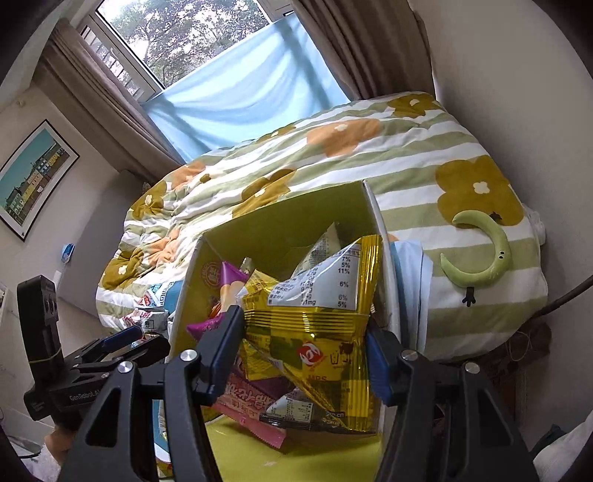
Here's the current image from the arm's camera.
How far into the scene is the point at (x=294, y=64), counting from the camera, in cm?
about 97.7 cm
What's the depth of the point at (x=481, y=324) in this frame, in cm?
about 35.2 cm
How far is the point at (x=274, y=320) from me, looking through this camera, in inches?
about 4.1 in
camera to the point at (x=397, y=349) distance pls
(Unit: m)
about 0.081 m
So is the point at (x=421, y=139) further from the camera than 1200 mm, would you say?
no
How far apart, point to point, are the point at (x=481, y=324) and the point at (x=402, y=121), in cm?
about 72.2 cm
